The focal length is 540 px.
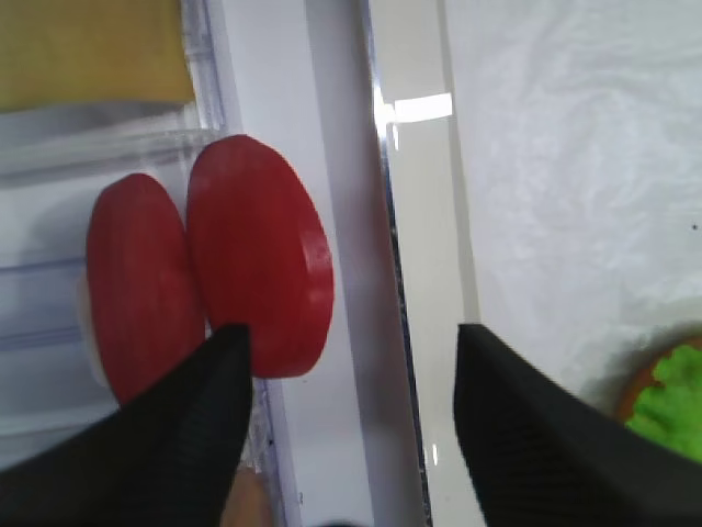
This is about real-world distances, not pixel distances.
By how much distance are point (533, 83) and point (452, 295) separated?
9.2cm

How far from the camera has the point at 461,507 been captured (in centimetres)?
23.8

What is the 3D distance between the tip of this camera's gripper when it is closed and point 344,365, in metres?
0.113

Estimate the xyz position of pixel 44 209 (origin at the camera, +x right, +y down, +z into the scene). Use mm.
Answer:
(-125, -12, 220)

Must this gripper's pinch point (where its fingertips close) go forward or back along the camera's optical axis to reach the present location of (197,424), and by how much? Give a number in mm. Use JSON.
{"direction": "back", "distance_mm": 37}

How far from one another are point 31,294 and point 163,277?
0.087 meters

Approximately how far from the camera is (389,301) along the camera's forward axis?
0.228m

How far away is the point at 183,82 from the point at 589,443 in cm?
18.6

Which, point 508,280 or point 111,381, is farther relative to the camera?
point 508,280

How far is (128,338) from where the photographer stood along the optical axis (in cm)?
14.7

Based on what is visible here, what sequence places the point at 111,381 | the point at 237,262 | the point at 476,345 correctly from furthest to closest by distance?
the point at 237,262 → the point at 111,381 → the point at 476,345

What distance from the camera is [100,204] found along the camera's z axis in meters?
0.159

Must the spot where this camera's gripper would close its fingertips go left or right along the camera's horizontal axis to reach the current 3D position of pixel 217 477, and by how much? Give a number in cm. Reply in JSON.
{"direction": "left", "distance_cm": 2.5}

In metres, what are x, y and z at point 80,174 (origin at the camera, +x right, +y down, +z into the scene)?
(-0.110, -0.026, 0.219)

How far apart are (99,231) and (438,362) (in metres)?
0.143

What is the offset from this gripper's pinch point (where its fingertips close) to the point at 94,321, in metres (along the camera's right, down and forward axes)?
(-0.069, -0.006, 0.023)

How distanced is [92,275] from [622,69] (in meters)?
0.208

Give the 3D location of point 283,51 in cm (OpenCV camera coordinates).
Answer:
(-2.8, -7.5, 21.6)

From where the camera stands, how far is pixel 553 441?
72 mm

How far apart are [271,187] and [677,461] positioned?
0.407 ft

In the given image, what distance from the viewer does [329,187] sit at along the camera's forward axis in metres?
0.222

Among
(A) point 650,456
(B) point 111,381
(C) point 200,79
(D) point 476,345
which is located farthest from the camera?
(C) point 200,79

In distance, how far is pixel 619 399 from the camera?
233mm

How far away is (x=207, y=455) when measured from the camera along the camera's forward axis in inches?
3.52

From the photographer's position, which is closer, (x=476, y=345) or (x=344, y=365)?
(x=476, y=345)

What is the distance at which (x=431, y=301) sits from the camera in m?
0.226

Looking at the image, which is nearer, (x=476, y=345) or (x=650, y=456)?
(x=650, y=456)
